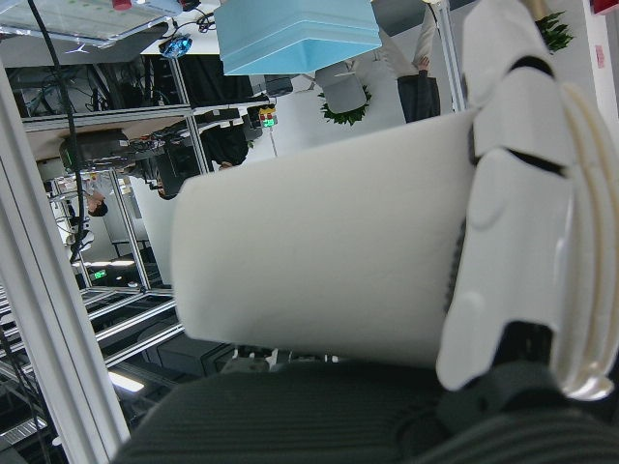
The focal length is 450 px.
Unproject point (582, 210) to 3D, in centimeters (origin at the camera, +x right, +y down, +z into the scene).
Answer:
(4.6, -0.4, 7.6)

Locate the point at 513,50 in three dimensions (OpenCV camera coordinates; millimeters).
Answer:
(39, -36, 87)

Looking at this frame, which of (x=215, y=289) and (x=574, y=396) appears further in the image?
(x=215, y=289)

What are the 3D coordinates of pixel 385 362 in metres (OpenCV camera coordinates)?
(0.019, 0.032, 0.115)

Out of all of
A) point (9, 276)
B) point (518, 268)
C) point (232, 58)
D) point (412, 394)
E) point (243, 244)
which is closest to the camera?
point (518, 268)

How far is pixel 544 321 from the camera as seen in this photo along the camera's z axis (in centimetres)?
7.0

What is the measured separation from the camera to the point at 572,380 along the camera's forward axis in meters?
0.080

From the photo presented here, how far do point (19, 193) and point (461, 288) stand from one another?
0.480 m

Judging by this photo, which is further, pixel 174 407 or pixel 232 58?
pixel 232 58

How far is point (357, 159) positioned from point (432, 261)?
3.1 cm

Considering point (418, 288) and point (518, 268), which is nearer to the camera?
point (518, 268)

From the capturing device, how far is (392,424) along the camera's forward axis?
8.3 centimetres

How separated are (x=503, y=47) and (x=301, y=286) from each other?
7.1 cm

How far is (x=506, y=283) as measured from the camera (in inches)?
2.87

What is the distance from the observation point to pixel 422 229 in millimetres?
100

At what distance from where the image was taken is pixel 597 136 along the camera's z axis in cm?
8.1

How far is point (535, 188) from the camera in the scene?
0.242ft

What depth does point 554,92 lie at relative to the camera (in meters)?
0.082

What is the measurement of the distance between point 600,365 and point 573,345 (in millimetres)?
12

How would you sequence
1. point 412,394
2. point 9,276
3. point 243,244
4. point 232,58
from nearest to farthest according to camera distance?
point 412,394
point 243,244
point 9,276
point 232,58

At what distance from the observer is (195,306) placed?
5.31 inches

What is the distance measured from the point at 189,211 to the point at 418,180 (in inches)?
2.66
